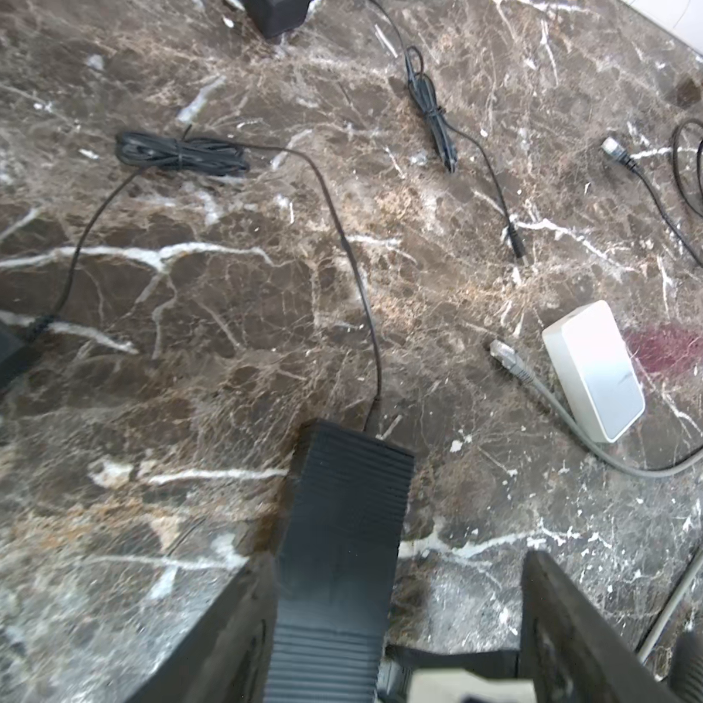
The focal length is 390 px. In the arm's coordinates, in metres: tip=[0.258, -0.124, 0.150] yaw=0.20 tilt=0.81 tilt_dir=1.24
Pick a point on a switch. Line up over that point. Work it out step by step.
Switch: at (341, 549)
Spot straight below the gripper: (280, 507)
Gap right in the image ≈ 0.030 m
Gap up in the image ≈ -0.020 m
Image right, in the arm's axes = (cos(yaw), sin(yaw)) = (cos(0.20), sin(0.20)) = (0.980, 0.199)
Image up, in the arm's axes = (-sin(yaw), cos(yaw)) = (-0.199, 0.980)
Move = gap right · image right + gap up · image up = 0.030 · (0.980, 0.199) + (-0.020) · (-0.199, 0.980) = (0.033, -0.014) m
New position = tip + move = (0.258, -0.124) + (0.033, -0.014) = (0.291, -0.138) m
Length of the move = √(0.033² + (-0.014)²) = 0.036 m
Lined up already (within 0.02 m)? 0.036 ≥ 0.02, so no
